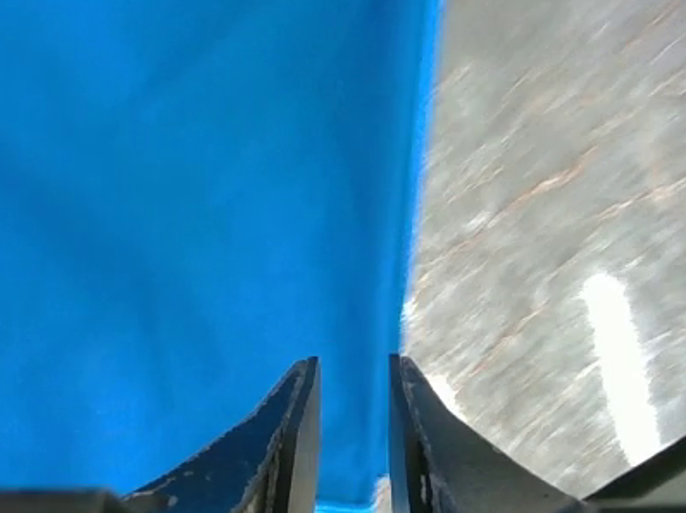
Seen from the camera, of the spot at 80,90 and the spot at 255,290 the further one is the spot at 255,290.
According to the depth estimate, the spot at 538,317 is 277 mm from the camera.
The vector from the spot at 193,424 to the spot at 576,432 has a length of 177 mm.
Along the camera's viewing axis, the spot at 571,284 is 276 mm out.
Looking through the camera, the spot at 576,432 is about 307 mm away.
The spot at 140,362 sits 225 mm from the camera.
